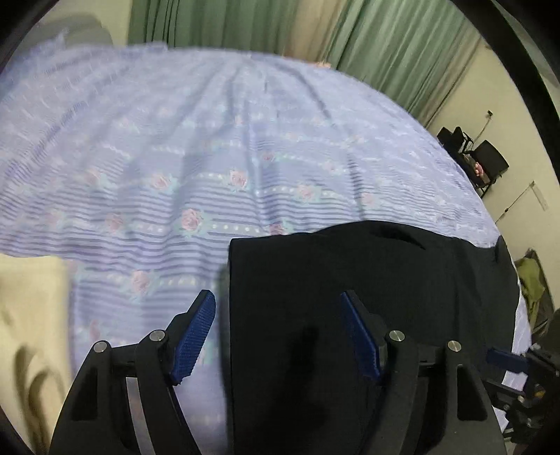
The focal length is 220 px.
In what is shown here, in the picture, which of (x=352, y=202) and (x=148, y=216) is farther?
(x=352, y=202)

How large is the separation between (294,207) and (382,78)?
7.379ft

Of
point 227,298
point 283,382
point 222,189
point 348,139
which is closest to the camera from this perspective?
point 283,382

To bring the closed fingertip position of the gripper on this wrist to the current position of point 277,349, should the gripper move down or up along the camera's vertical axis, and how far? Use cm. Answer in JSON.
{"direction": "down", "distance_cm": 3.8}

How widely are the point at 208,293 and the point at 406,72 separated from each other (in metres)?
2.529

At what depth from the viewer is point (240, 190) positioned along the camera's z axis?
0.204 meters

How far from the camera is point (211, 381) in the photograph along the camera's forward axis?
0.120 m

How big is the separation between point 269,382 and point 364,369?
71 mm

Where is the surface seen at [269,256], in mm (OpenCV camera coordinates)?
(-6, 14, 157)

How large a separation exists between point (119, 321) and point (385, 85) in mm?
2472

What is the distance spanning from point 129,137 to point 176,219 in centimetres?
15.6

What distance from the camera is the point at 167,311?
0.448ft

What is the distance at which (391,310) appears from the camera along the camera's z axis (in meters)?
0.166

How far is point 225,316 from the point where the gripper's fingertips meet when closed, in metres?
0.047

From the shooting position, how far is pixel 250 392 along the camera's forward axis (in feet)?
0.364

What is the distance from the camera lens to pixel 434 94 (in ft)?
5.138

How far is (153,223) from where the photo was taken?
167mm

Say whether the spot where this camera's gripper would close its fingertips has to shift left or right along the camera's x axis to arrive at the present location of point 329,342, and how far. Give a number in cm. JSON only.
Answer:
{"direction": "right", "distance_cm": 3.7}

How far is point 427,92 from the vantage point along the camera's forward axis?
1551 mm

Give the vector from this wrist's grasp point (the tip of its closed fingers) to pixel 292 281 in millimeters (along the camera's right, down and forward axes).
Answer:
(10, -3, 22)

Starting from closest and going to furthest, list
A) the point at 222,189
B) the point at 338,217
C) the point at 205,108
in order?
the point at 222,189 → the point at 338,217 → the point at 205,108

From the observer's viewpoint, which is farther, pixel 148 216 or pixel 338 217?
pixel 338 217

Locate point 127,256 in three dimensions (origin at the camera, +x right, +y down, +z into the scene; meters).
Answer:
(-0.125, 0.016, 0.147)

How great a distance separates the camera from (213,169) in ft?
0.687

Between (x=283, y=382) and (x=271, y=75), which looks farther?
(x=271, y=75)

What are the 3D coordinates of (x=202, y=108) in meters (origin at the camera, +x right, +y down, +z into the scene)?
(-0.114, -0.196, 0.270)

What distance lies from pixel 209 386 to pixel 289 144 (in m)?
0.279
